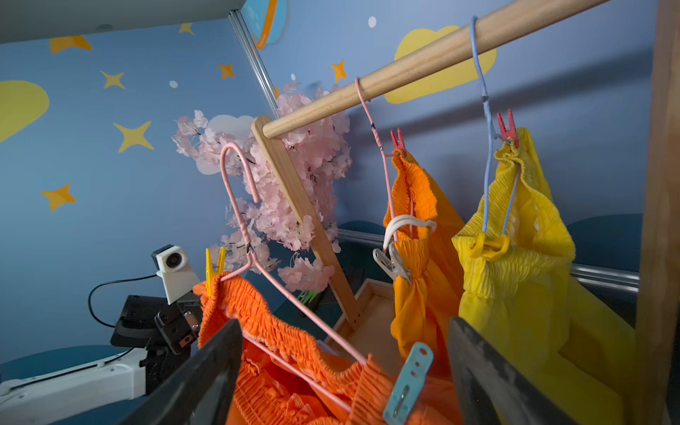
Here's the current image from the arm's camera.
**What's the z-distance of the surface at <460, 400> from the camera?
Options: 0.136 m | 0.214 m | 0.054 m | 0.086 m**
0.086 m

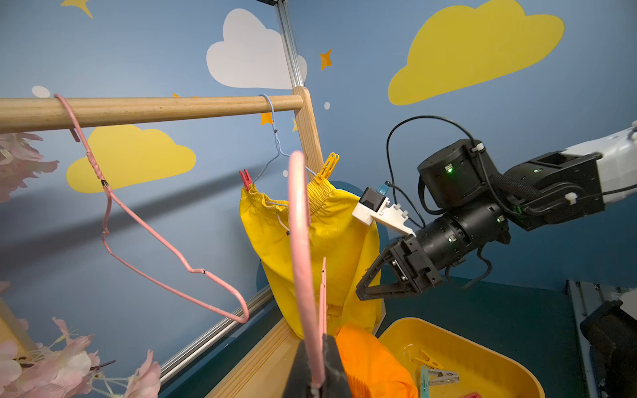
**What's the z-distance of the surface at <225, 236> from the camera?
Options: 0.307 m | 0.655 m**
0.655 m

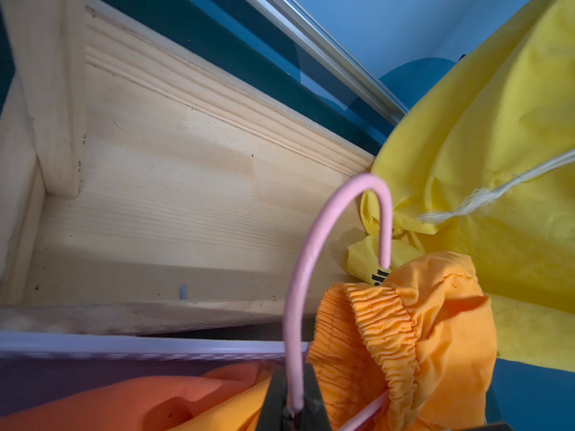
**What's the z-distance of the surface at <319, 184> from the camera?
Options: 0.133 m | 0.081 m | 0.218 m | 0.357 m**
0.357 m

